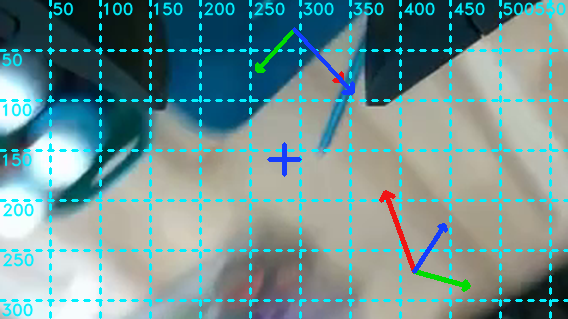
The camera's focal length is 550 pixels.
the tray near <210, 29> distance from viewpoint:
34 cm
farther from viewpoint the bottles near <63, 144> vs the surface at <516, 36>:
the surface at <516, 36>
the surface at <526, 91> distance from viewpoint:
39 cm
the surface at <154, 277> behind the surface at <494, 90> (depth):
6 cm
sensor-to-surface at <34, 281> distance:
43 cm
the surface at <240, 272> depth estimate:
43 cm
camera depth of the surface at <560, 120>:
40 cm
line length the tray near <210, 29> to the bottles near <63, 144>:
12 cm
